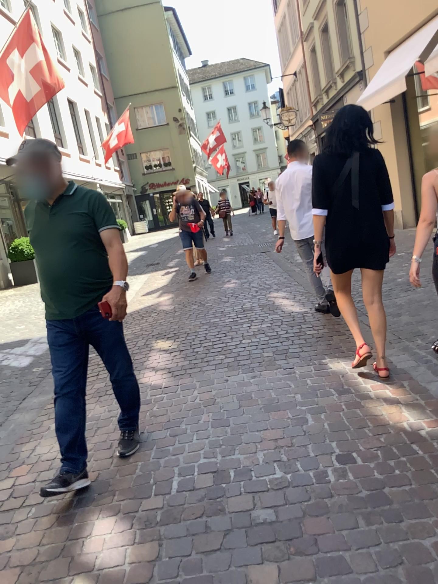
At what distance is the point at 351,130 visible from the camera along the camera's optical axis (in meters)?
2.91

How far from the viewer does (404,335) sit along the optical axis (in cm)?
388

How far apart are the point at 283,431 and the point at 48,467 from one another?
1317mm

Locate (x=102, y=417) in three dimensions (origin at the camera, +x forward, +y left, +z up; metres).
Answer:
(3.06, 0.74, -0.80)

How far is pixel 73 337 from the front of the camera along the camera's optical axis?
2455mm

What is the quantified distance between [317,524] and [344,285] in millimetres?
1906

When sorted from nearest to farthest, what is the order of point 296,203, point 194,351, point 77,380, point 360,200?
point 77,380
point 360,200
point 194,351
point 296,203

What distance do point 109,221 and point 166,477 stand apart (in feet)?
4.25

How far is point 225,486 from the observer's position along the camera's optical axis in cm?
221

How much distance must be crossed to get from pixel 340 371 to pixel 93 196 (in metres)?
2.02

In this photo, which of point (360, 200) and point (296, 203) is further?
point (296, 203)

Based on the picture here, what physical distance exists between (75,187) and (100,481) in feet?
4.99

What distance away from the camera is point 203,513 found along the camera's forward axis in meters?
2.04

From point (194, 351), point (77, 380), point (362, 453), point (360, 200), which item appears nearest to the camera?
point (362, 453)

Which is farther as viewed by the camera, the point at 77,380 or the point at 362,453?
the point at 77,380

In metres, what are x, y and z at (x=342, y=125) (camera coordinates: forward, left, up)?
(2.92, -0.74, 0.99)

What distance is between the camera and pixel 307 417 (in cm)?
274

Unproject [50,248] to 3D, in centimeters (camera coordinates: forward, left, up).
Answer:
(235, 82, 20)

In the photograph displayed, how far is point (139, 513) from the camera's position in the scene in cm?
211

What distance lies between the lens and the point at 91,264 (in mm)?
2414

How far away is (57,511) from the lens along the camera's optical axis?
2242mm

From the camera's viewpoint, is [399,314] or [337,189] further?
[399,314]

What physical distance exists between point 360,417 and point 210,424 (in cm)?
85
